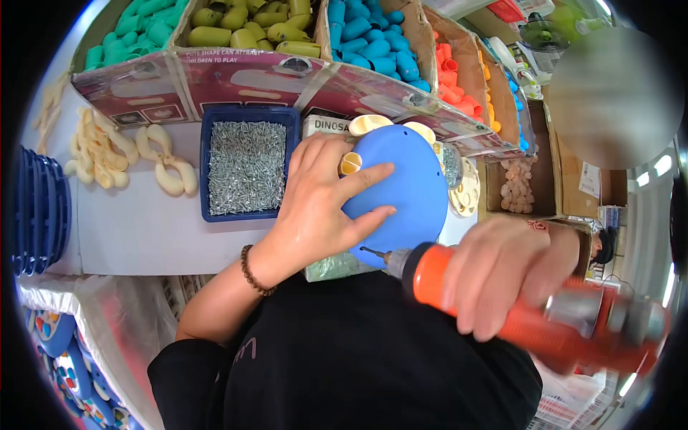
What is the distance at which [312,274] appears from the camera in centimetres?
23.5

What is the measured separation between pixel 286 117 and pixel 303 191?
0.11 meters

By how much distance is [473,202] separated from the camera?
1.480 ft

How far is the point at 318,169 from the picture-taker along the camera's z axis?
0.585 ft

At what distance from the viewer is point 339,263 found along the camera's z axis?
0.823ft

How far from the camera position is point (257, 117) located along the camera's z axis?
0.21 metres

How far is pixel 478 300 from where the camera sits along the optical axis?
8.7 centimetres

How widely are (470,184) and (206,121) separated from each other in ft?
1.66

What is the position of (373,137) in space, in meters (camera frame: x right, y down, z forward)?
(0.023, -0.088, 0.211)

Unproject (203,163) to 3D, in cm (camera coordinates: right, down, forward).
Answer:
(-15.4, -6.3, 18.8)

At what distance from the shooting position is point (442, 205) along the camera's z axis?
0.838 feet

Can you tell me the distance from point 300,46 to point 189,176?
191 mm

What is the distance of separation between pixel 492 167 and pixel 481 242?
1.885ft

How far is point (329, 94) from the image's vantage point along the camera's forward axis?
0.20 m

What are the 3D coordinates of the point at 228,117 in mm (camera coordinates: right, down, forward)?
(-134, -118, 195)

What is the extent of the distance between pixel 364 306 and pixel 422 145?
185 millimetres

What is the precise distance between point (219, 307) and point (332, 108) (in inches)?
9.77

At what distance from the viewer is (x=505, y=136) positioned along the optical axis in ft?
1.08

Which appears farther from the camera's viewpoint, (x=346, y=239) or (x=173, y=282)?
(x=173, y=282)
